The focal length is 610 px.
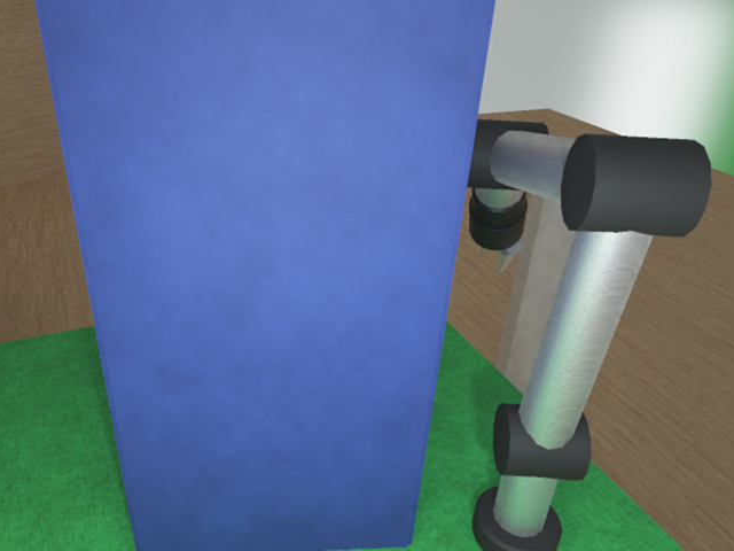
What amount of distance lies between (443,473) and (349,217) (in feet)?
1.57

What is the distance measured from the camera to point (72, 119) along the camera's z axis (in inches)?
17.63

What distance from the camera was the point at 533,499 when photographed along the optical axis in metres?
0.69

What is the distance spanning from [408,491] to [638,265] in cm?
35.4

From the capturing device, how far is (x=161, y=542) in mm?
687

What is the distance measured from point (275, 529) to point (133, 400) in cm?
24.1

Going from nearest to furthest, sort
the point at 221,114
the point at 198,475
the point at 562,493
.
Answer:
the point at 221,114 → the point at 198,475 → the point at 562,493

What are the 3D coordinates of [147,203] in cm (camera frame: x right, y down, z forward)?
(-17.9, -5.9, 48.7)

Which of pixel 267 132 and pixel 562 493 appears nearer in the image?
pixel 267 132

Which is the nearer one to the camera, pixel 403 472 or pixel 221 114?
pixel 221 114

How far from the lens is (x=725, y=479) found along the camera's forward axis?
211.4cm

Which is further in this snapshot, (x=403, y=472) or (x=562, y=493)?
(x=562, y=493)

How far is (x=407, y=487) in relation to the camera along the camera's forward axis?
2.257 ft

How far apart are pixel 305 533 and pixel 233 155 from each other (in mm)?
459

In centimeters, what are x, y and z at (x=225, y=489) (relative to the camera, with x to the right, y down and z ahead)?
(-15.5, 23.4, 65.7)

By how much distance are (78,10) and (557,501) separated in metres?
0.78

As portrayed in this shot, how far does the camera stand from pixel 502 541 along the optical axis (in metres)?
0.72

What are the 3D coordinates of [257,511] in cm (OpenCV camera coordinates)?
(-12.4, 26.6, 67.9)

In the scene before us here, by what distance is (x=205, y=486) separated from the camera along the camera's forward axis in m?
0.65

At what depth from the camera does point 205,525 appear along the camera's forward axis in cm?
68.1

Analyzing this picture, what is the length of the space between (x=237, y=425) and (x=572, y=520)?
0.46 metres

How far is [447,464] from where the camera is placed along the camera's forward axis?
33.95 inches

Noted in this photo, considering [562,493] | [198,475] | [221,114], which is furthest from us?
[562,493]
